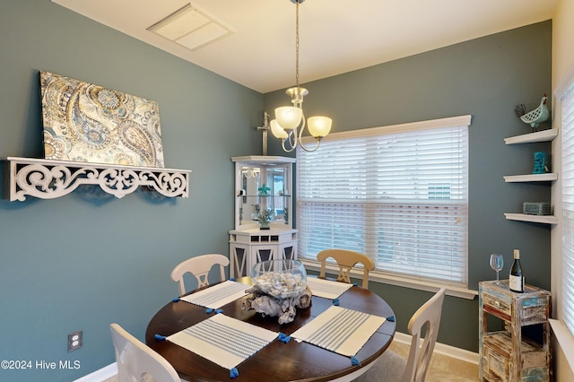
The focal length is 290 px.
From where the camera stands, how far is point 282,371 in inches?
42.6

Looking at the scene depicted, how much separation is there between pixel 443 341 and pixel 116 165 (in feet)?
10.0

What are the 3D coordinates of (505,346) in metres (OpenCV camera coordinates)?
(1.49, 1.06, 1.99)

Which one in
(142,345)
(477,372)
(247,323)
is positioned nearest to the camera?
(142,345)

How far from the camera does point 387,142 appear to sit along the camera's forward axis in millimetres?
2877

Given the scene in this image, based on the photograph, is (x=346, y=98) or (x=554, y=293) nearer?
(x=554, y=293)

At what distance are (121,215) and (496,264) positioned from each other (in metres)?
2.85

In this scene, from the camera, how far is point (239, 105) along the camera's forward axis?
3.45m

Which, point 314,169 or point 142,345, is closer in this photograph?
point 142,345

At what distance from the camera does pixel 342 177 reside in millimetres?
3174

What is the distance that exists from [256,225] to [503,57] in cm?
284

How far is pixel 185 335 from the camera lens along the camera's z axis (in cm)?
135

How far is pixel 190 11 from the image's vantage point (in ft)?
6.68

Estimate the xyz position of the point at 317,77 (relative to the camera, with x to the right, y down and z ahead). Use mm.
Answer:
(336, -1269, 3268)

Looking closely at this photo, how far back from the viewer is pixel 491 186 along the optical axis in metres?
2.37

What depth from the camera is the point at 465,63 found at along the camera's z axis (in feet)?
8.14

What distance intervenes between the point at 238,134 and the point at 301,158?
31.6 inches

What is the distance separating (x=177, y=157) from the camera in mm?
2752

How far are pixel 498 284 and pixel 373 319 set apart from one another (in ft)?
4.13

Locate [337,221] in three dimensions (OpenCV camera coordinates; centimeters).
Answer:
(56, 33, 321)

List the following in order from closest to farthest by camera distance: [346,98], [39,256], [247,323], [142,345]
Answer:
[142,345], [247,323], [39,256], [346,98]

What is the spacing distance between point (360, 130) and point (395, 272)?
145cm

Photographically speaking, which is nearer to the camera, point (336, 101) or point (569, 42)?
point (569, 42)
